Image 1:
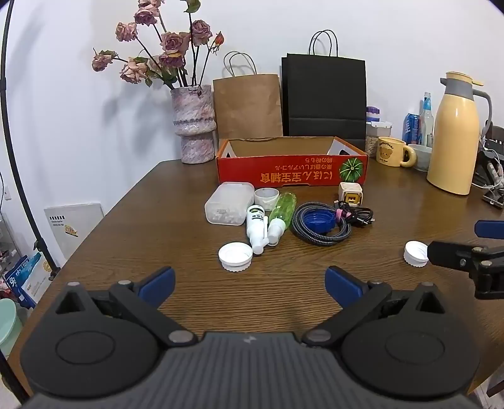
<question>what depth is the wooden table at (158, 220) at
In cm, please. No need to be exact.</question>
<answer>39 centimeters</answer>
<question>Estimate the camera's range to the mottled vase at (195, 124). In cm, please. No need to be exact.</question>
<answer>64 centimeters</answer>
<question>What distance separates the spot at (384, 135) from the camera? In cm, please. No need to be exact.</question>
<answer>66 centimeters</answer>
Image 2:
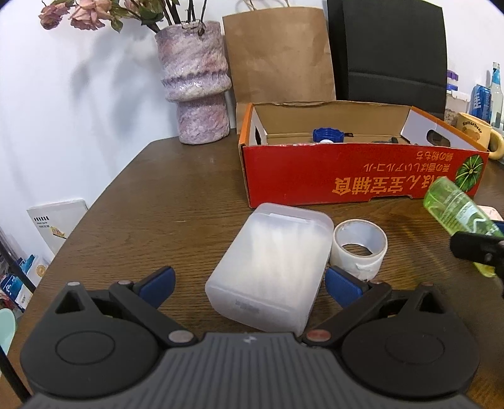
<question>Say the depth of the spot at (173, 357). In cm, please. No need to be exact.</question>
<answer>5 centimeters</answer>
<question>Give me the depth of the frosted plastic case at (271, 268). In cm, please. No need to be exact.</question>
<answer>13 centimeters</answer>
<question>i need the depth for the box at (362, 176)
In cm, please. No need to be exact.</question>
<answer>22 centimeters</answer>
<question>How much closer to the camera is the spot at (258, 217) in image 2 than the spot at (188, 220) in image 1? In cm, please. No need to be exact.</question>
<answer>22 centimeters</answer>
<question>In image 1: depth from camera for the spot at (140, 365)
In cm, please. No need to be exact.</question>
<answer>4 centimeters</answer>
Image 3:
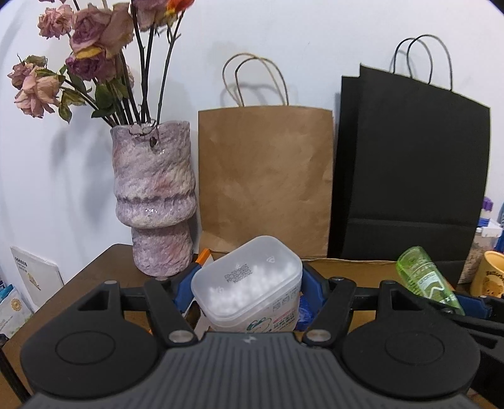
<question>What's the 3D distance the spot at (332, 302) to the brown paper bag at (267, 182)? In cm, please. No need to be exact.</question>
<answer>26 centimeters</answer>
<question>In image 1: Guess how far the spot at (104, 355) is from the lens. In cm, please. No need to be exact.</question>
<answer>4 centimeters</answer>
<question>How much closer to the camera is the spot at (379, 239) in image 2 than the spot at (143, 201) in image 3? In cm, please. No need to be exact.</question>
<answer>13 centimeters</answer>
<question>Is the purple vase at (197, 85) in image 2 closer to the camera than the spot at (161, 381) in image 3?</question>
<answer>no</answer>
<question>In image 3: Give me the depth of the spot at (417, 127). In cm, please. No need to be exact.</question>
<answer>24 centimeters</answer>
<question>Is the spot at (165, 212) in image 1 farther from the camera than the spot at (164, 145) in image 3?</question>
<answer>yes</answer>
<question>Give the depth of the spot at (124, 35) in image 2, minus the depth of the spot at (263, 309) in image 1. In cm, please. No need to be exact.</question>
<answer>16 centimeters</answer>
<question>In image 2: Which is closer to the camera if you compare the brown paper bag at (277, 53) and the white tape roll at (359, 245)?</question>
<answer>the white tape roll</answer>
